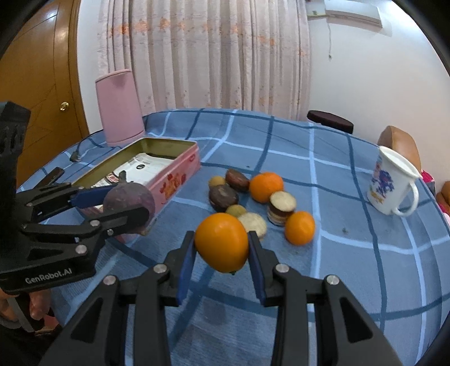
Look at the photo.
1. What width must the gripper clear to close on the orange at (221, 239)?
(A) 3.2cm
(B) 1.5cm
(C) 6.9cm
(D) 14.9cm
A
2. Which is nearest the camera out of the orange at (221, 239) and the blue checked cloth?
(A) the blue checked cloth
(B) the orange
B
